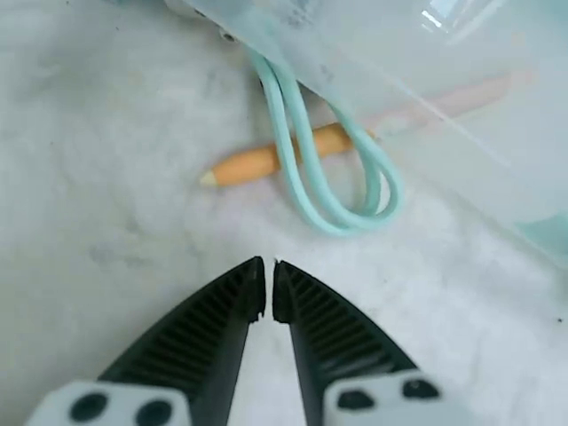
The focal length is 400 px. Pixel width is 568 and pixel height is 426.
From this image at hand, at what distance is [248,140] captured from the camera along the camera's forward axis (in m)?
0.184

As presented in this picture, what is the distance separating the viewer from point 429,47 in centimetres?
21.3

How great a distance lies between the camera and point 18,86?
166 millimetres

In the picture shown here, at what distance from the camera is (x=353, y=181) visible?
0.197 m

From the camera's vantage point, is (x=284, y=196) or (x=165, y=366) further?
(x=284, y=196)

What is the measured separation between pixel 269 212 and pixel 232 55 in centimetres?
7.4

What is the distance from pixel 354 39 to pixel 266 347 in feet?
0.506

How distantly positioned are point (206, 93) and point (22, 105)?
0.247 ft

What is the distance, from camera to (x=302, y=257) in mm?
180

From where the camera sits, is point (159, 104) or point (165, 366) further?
point (159, 104)

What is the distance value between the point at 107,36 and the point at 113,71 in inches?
0.57

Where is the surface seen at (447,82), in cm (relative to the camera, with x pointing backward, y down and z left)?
(-21.5, -7.0, -8.3)

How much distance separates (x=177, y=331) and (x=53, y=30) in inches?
5.68

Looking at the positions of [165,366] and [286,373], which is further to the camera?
[286,373]

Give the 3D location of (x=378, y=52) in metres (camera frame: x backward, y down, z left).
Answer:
(-0.207, -0.083, -0.044)

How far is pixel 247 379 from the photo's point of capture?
0.163 m

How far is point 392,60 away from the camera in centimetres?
20.9

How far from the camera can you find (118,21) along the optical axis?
17.3cm

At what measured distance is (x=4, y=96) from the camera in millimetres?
163

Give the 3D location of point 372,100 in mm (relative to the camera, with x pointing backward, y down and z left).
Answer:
(-207, -58, -41)

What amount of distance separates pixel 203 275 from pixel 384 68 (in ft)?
0.452
